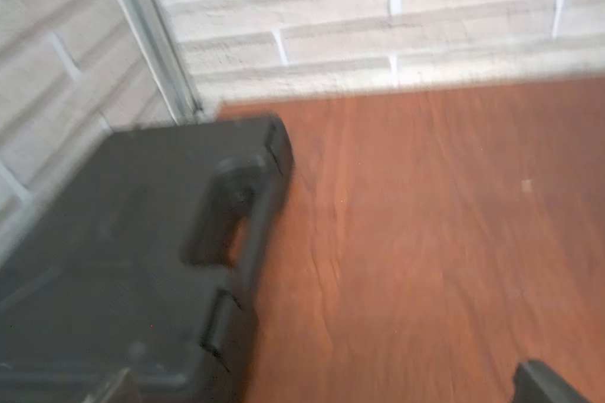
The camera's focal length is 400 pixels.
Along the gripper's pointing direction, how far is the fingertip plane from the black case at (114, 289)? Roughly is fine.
~10 cm.
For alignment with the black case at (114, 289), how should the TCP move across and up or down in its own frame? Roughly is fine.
Left by 12 cm and down by 8 cm.
